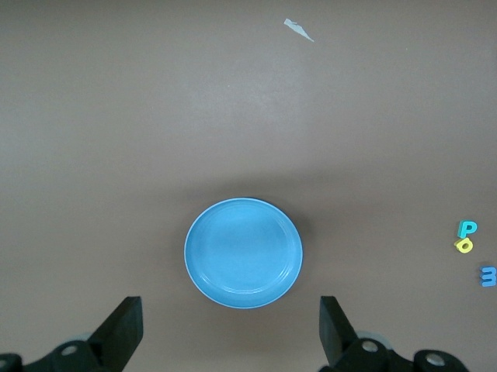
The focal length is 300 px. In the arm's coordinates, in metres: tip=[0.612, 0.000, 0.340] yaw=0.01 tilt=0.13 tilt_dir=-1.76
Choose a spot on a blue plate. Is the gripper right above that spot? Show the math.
Blue plate: pixel (243, 252)
Going straight down, the gripper lands at: (249, 183)
Offset right in the image ≈ -0.013 m
Offset up in the image ≈ -0.119 m
Image right, in the arm's axes = (cos(yaw), sin(yaw)) = (cos(0.01), sin(0.01)) = (1.000, 0.010)
Image up, in the arm's axes = (-sin(yaw), cos(yaw)) = (-0.010, 1.000)
Move = offset right · image right + offset up · image up = -0.013 · (1.000, 0.010) + (-0.119) · (-0.010, 1.000) = (-0.012, -0.119) m
New position = tip + move = (0.612, 0.000) + (-0.012, -0.119) = (0.600, -0.119) m
Length of the move = √((-0.012)² + (-0.119)²) = 0.120 m
Lined up (within 0.02 m)? 0.120 ≥ 0.02, so no
